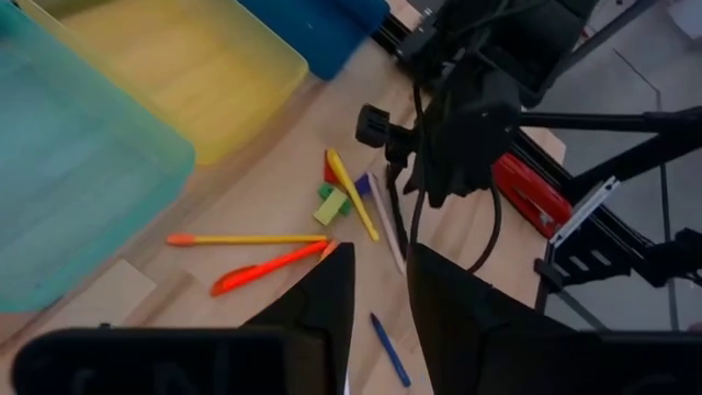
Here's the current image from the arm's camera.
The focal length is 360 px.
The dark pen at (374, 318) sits 13 in from the gripper's fingertips.
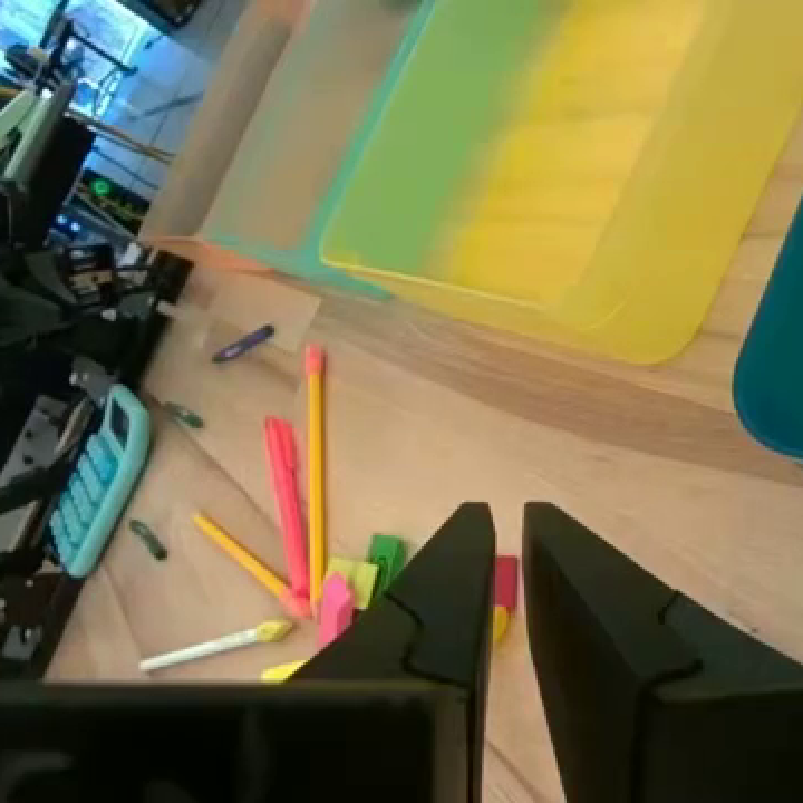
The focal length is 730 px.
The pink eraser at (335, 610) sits 10 in from the gripper's fingertips.
